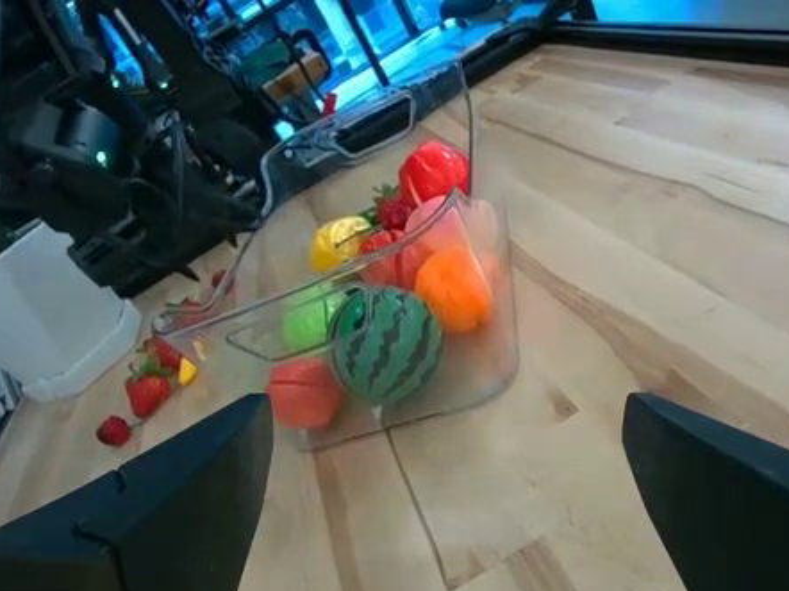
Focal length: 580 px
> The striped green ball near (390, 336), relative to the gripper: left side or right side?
left
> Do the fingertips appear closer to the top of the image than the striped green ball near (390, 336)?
no
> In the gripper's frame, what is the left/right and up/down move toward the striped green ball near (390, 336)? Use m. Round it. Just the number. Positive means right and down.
-0.02, 0.05
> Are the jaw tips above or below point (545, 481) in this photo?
above
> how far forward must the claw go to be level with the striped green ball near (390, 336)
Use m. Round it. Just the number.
0.17
